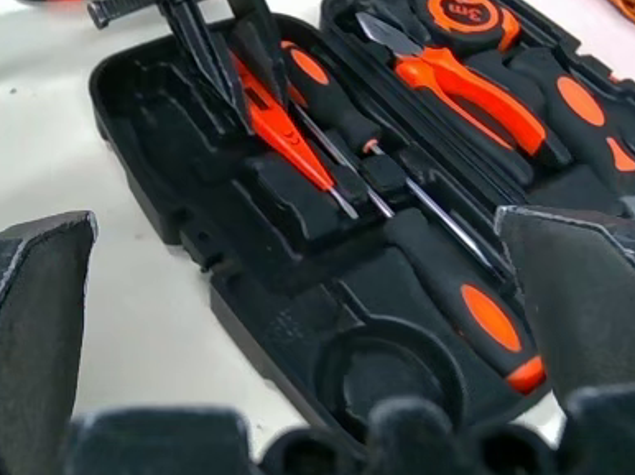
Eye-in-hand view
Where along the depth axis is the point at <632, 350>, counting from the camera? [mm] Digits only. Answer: 76
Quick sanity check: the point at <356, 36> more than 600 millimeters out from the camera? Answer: Nope
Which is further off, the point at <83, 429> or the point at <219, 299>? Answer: point at <219, 299>
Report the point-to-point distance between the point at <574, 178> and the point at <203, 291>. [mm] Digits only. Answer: 202
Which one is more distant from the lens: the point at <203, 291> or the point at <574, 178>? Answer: point at <574, 178>
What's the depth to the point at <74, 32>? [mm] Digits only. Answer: 377
